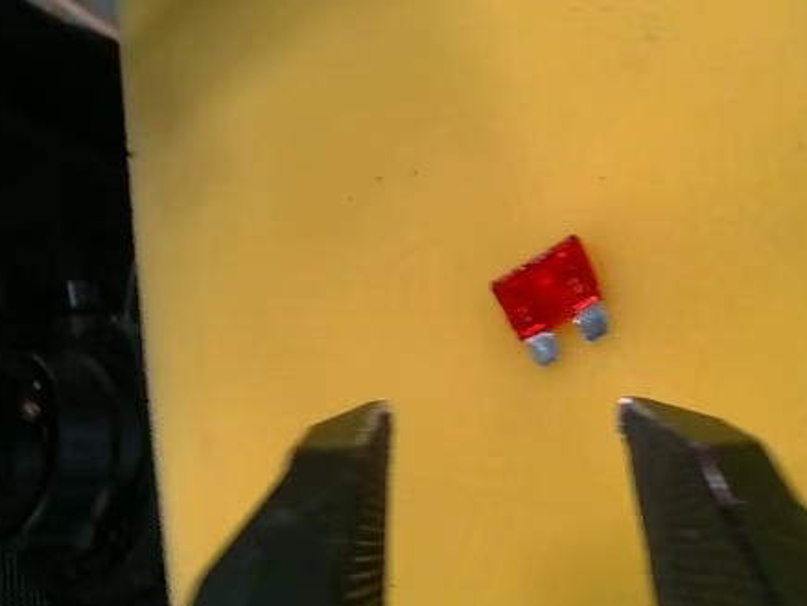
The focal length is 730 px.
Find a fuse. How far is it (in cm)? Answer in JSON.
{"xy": [548, 288], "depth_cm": 13.5}
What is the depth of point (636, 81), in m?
0.139
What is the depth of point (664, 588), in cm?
8.6
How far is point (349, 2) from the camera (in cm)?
18.6
